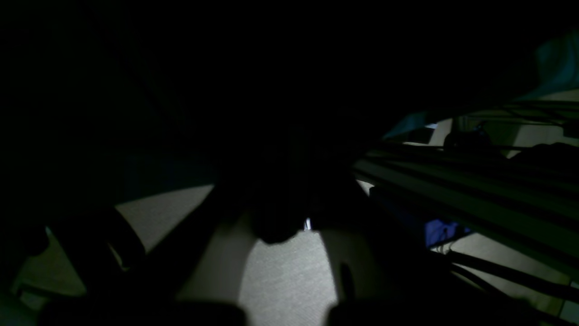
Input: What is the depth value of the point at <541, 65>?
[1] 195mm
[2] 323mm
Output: 1
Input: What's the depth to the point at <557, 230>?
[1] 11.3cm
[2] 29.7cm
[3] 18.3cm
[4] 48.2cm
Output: 3
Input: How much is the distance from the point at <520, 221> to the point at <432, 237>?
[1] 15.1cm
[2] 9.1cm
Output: 2
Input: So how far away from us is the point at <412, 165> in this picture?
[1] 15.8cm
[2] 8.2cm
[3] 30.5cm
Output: 3
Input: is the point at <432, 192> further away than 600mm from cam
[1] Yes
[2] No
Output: 2
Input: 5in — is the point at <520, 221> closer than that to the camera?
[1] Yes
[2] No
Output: 2
